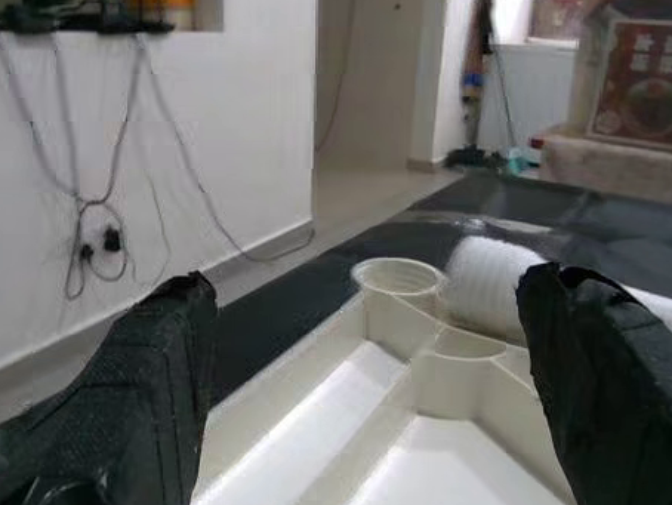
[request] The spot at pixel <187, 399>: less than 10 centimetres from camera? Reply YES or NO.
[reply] YES
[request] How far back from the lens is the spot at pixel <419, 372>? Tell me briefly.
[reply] Approximately 27.6 centimetres.
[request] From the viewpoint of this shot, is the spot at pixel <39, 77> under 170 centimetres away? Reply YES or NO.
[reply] YES
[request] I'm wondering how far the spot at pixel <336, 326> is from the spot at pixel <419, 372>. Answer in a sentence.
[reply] I get 5.5 centimetres.
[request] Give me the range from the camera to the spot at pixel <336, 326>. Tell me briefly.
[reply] Roughly 31.3 centimetres.
